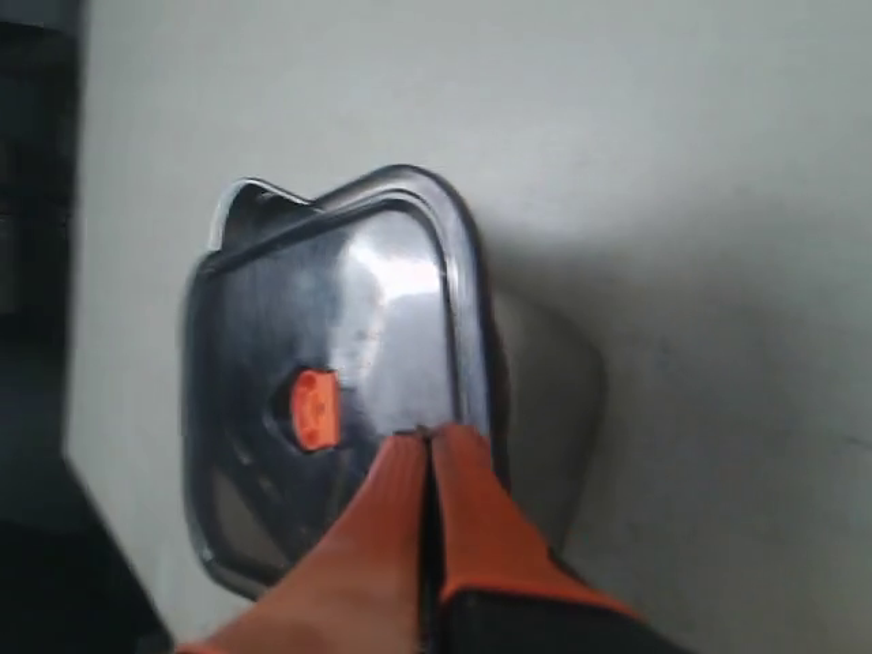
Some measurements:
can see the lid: Y
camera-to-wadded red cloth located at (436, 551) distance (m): not in view
